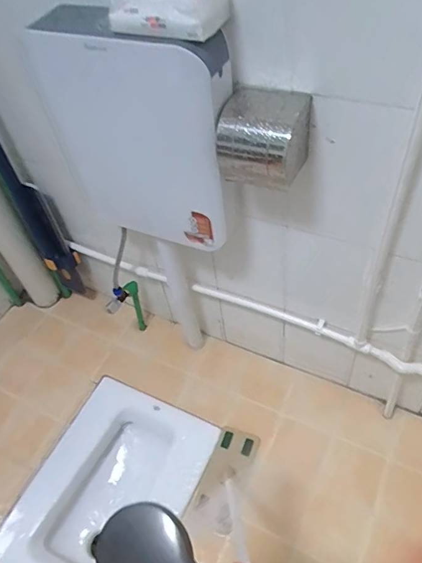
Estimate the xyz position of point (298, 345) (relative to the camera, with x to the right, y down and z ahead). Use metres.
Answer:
(0.258, 0.191, 1.354)

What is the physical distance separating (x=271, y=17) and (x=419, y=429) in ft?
3.59

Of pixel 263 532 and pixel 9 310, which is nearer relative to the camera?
pixel 263 532

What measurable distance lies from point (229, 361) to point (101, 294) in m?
0.60

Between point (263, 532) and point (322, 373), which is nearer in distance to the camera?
point (263, 532)

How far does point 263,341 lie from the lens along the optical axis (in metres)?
1.42

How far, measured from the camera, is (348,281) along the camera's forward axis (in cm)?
145.7

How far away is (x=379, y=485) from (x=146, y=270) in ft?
2.82

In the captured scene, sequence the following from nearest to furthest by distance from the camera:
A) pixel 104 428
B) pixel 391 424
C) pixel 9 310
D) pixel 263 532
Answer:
pixel 263 532 → pixel 391 424 → pixel 104 428 → pixel 9 310

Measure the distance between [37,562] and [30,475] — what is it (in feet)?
0.78

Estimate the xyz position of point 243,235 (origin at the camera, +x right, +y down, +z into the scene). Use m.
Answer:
(0.079, -0.109, 1.100)

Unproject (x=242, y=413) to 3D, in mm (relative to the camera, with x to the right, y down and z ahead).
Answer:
(93, 391, 1344)

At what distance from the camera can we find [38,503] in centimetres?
130.3

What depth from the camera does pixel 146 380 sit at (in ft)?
4.90

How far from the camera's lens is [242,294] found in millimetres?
1289

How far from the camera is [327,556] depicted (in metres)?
1.14

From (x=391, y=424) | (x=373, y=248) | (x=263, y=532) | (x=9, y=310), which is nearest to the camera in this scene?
(x=373, y=248)

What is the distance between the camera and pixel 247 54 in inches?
29.28

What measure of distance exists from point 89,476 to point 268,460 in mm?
555

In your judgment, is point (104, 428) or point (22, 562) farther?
point (104, 428)

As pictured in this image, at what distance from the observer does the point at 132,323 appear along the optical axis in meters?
1.64

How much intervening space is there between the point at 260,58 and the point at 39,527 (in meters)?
1.32

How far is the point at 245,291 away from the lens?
4.190 feet
